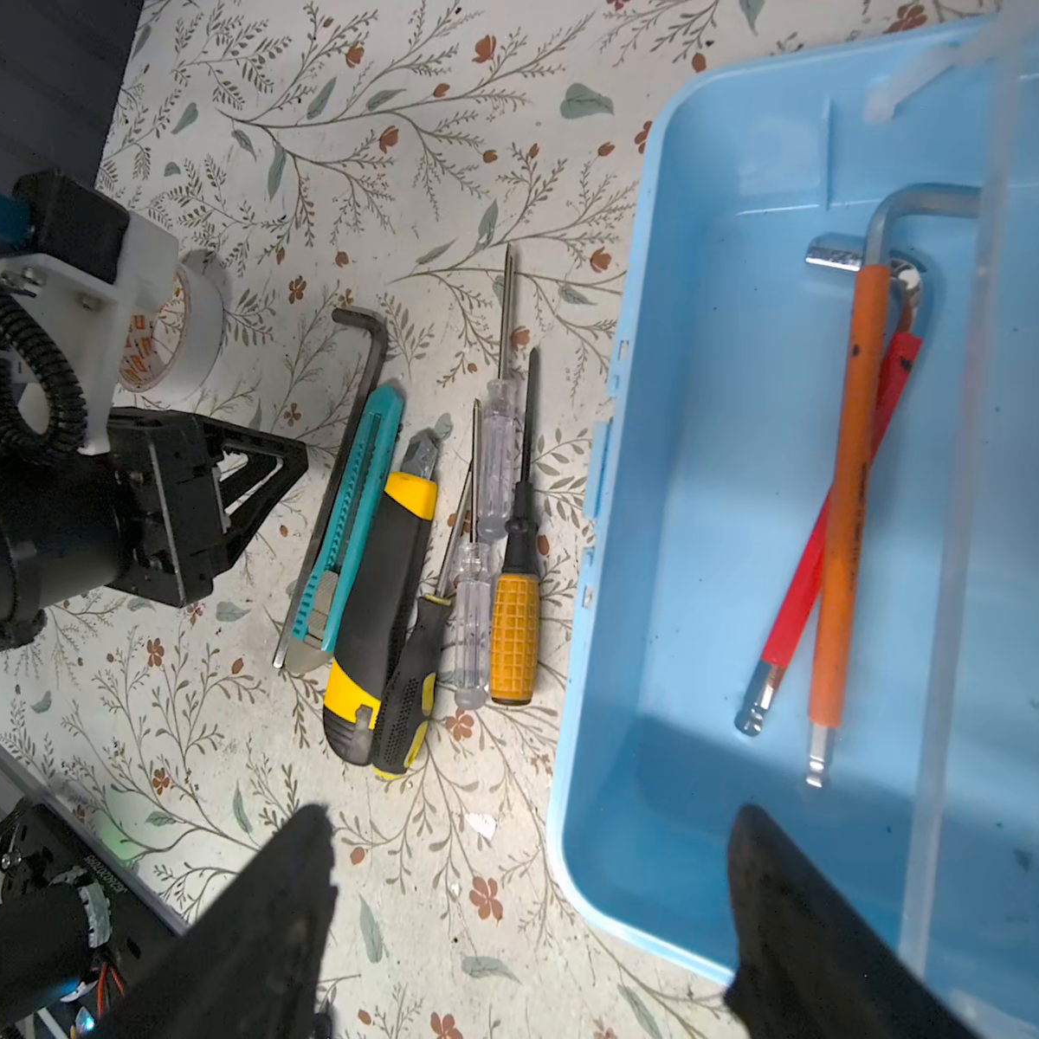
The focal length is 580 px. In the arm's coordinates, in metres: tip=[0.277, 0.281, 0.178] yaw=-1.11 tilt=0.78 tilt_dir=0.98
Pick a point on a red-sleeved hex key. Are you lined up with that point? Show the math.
Red-sleeved hex key: at (808, 585)
Where the gripper would land if it went straight down: (700, 711)
Error right in the image ≈ 0.045 m
Error up in the image ≈ 0.047 m
Image right, in the arm's axes = (cos(yaw), sin(yaw)) = (cos(-1.11), sin(-1.11)) = (0.445, -0.896)
Image up, in the arm's axes = (-sin(yaw), cos(yaw)) = (0.896, 0.445)
Move = error right × image right + error up × image up = 0.045 × (0.445, -0.896) + 0.047 × (0.896, 0.445) = (0.062, -0.019) m
Goal = tip + move = (0.277, 0.281) + (0.062, -0.019) = (0.339, 0.262) m
Distance to move = √(0.062² + (-0.019)²) = 0.065 m
Lined up (within 0.02 m)? 0.065 ≥ 0.02, so no
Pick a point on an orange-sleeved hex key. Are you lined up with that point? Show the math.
Orange-sleeved hex key: at (848, 503)
Where the gripper would land if it went straight down: (700, 711)
Error right in the image ≈ 0.061 m
Error up in the image ≈ 0.073 m
Image right, in the arm's axes = (cos(yaw), sin(yaw)) = (cos(-1.11), sin(-1.11)) = (0.445, -0.896)
Image up, in the arm's axes = (-sin(yaw), cos(yaw)) = (0.896, 0.445)
Move = error right × image right + error up × image up = 0.061 × (0.445, -0.896) + 0.073 × (0.896, 0.445) = (0.093, -0.022) m
Goal = tip + move = (0.277, 0.281) + (0.093, -0.022) = (0.370, 0.259) m
Distance to move = √(0.093² + (-0.022)²) = 0.096 m
Lined up (within 0.02 m)? 0.096 ≥ 0.02, so no
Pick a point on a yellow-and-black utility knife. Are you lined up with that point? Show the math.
Yellow-and-black utility knife: at (377, 594)
Where the gripper would land if it went straight down: (700, 711)
Error right in the image ≈ -0.161 m
Error up in the image ≈ 0.050 m
Image right, in the arm's axes = (cos(yaw), sin(yaw)) = (cos(-1.11), sin(-1.11)) = (0.445, -0.896)
Image up, in the arm's axes = (-sin(yaw), cos(yaw)) = (0.896, 0.445)
Move = error right × image right + error up × image up = -0.161 × (0.445, -0.896) + 0.050 × (0.896, 0.445) = (-0.027, 0.167) m
Goal = tip + move = (0.277, 0.281) + (-0.027, 0.167) = (0.250, 0.448) m
Distance to move = √((-0.027)² + 0.167²) = 0.169 m
Lined up (within 0.02 m)? 0.169 ≥ 0.02, so no
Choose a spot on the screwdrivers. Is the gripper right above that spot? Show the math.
Screwdrivers: at (498, 468)
Where the gripper would land if it went straight down: (700, 711)
Error right in the image ≈ -0.089 m
Error up in the image ≈ 0.104 m
Image right, in the arm's axes = (cos(yaw), sin(yaw)) = (cos(-1.11), sin(-1.11)) = (0.445, -0.896)
Image up, in the arm's axes = (-sin(yaw), cos(yaw)) = (0.896, 0.445)
Move = error right × image right + error up × image up = -0.089 × (0.445, -0.896) + 0.104 × (0.896, 0.445) = (0.054, 0.126) m
Goal = tip + move = (0.277, 0.281) + (0.054, 0.126) = (0.331, 0.407) m
Distance to move = √(0.054² + 0.126²) = 0.137 m
Lined up (within 0.02 m)? 0.137 ≥ 0.02, so no
